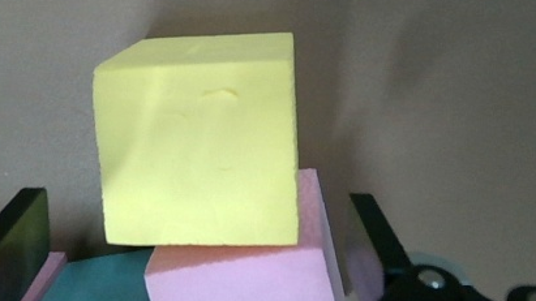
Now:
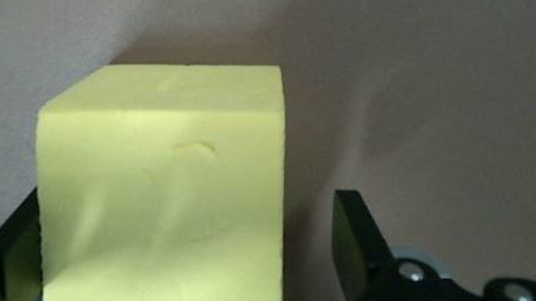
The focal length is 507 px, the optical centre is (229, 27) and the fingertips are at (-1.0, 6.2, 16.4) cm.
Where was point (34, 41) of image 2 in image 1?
[93, 35]
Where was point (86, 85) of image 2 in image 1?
[130, 52]
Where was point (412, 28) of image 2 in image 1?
out of view
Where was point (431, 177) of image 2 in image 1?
[450, 105]
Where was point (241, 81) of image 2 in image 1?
[259, 43]
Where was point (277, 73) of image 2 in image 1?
[289, 36]
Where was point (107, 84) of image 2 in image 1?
[147, 50]
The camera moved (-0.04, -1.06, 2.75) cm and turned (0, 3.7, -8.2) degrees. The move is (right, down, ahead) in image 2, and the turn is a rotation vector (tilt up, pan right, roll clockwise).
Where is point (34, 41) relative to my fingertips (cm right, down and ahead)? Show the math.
Same point in image 1: (93, 35)
Lens distortion: small
With the camera's turn undone = (93, 35) rotated by (0, -3.7, 8.2) degrees = (58, 13)
Disparity in y = 13 - 41 = -28 px
Pixels from centre = 13 - 27 = -14 px
Depth = (focal length × move down - pixels from centre × move ahead) / disparity = (507 × (-1.06) - (-14) × 2.75) / (-28) = (-537.42 - (-38.5)) / (-28) = -498.92 / (-28) = 17.8 cm
Right of the camera = (x - centre x) × depth / focal length = (34 - 229) × 17.8 / 507 = -6.8 cm
Down from the camera = (y - centre y) × depth / focal length = (41 - 27) × 17.8 / 507 = 0.5 cm
From the fingertips = (right, down, depth) - fingertips = (-6.8, 0.5, 17.8) - (-1.0, 6.2, 16.4) = (-5.8, -5.7, 1.4) cm
Would closing now pinch that exact spot? no
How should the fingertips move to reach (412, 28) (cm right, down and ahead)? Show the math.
Same point in image 1: out of view, so can't triangulate
Depth by eye ≈ 17.5 cm
Right of the camera = (x - centre x) × depth / focal length = (412 - 229) × 17.5 / 507 = 6.3 cm
Down from the camera = (y - centre y) × depth / focal length = (28 - 27) × 17.5 / 507 = 0.0 cm
From the fingertips = (right, down, depth) - fingertips = (6.3, 0.0, 17.5) - (-1.0, 6.2, 16.4) = (7.3, -6.2, 1.1) cm
Would closing now pinch that exact spot? no
